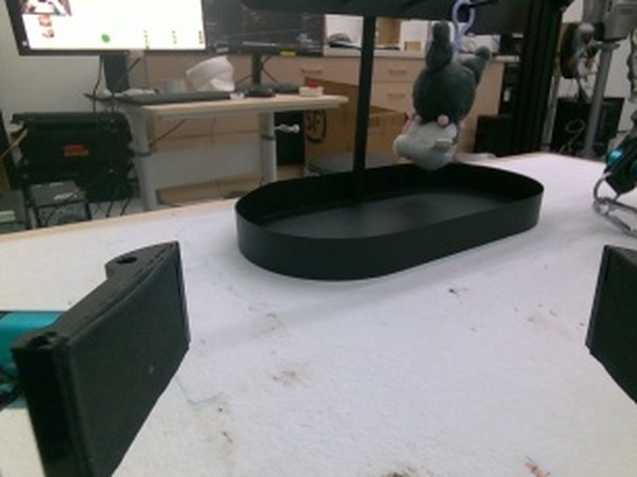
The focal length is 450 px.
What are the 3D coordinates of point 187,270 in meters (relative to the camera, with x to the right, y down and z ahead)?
(-0.090, 0.022, 0.316)

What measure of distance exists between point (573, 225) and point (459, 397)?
0.909ft

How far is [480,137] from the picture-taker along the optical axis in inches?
128.60

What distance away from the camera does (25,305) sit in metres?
0.275

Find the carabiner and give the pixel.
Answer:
(619,214)

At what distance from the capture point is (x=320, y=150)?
2.557m

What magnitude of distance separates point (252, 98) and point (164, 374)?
1718 mm

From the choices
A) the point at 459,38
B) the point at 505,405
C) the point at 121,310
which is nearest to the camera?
the point at 121,310

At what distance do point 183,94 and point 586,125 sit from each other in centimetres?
317.3

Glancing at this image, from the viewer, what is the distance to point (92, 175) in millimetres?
2304

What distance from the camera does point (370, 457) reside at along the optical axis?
0.548 ft

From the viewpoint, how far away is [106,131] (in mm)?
2234

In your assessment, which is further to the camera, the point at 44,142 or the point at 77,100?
the point at 77,100

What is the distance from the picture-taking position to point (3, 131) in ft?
7.331

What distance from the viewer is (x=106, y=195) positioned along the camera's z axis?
237.1 cm

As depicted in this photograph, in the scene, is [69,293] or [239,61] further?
[239,61]

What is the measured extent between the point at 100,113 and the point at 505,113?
278.8 cm

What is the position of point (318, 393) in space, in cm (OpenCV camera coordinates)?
(0.0, 6.9, 20.0)
